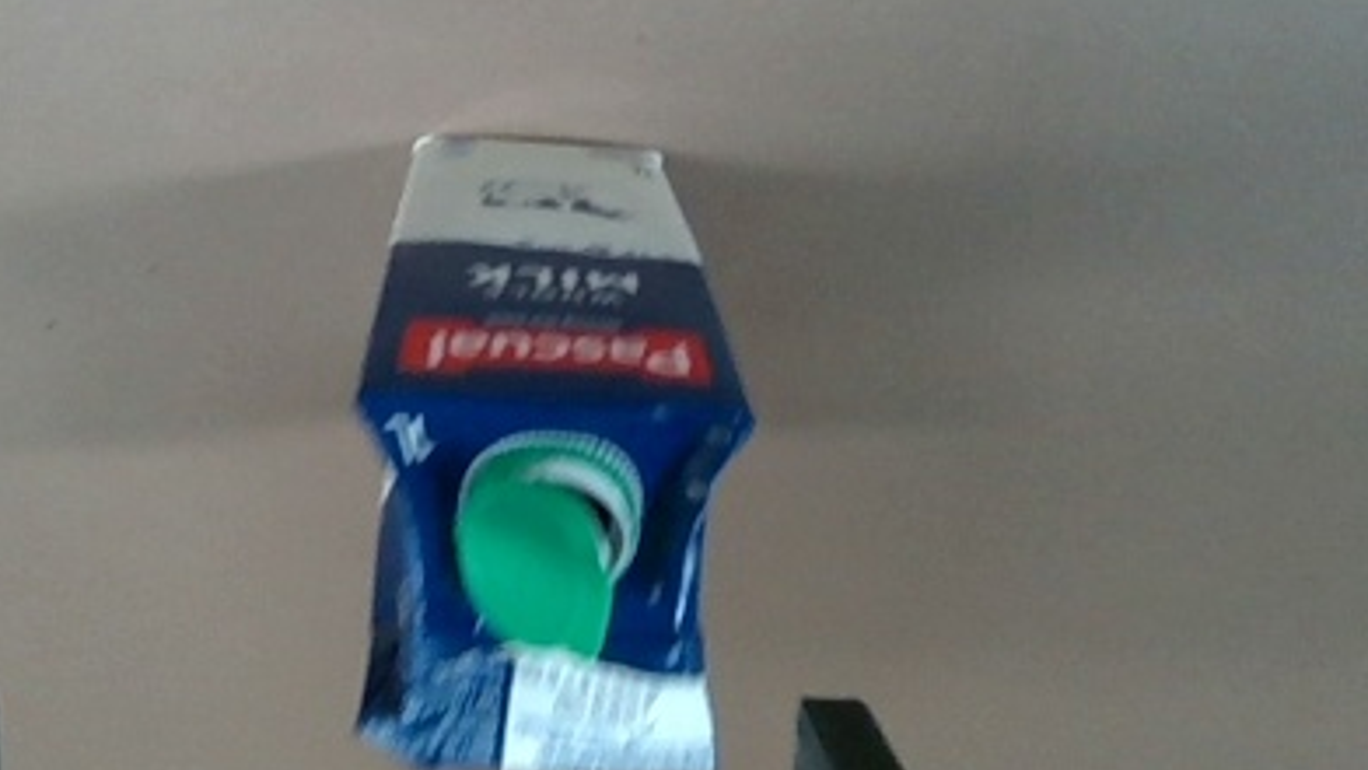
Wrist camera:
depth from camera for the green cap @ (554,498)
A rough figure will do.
approximately 0.23 m
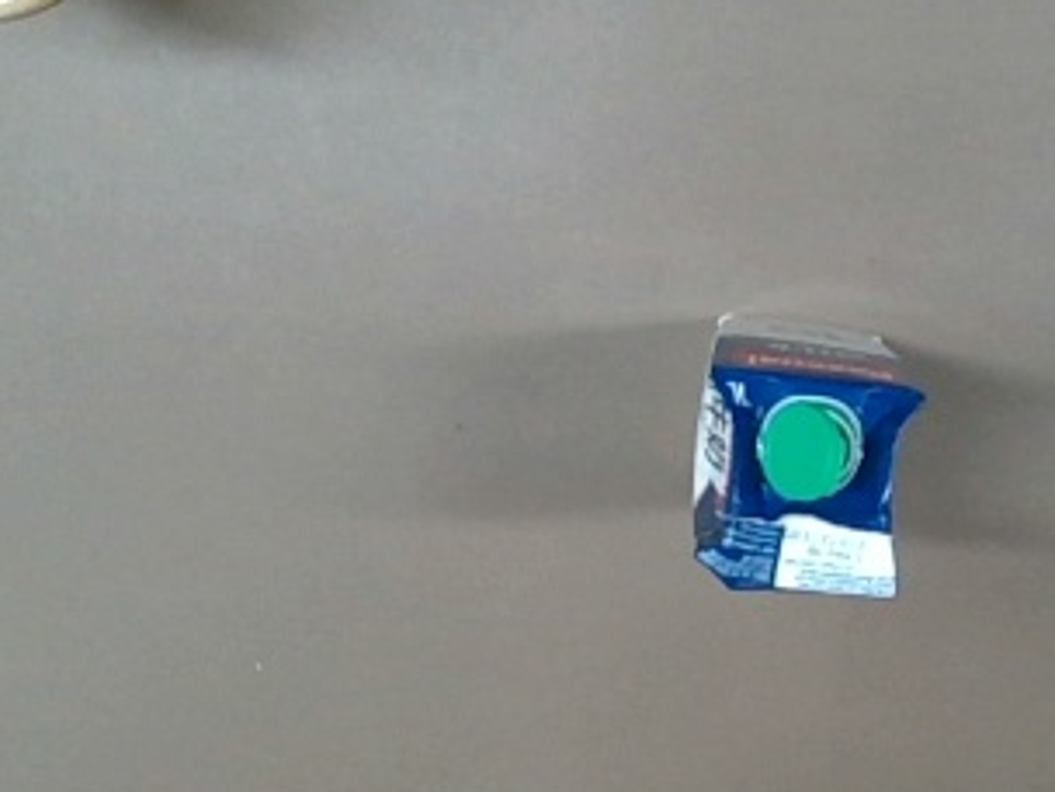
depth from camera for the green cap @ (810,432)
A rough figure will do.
approximately 0.42 m
